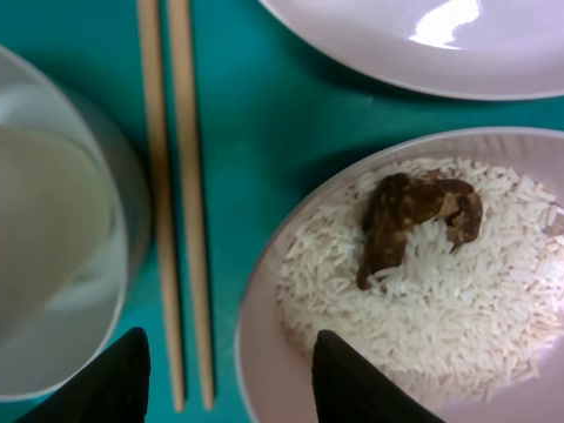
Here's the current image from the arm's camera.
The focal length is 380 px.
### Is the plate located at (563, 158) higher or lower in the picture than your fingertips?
higher

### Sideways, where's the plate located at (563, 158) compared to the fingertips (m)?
right by 0.082 m

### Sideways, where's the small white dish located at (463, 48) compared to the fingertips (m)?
right by 0.072 m

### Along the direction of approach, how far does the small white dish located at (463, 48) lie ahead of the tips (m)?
around 0.056 m

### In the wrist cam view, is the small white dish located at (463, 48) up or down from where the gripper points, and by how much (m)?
up by 0.068 m

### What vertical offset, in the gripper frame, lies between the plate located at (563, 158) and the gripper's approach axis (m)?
up by 0.044 m

